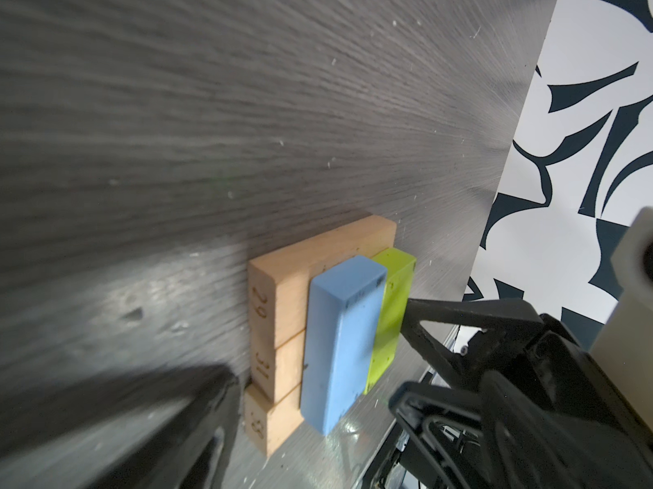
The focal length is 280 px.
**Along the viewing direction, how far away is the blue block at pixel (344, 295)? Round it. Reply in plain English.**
In camera coordinates, the blue block at pixel (344, 295) has a depth of 3 in.

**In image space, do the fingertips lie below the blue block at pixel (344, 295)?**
Yes.

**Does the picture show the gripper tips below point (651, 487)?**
No.

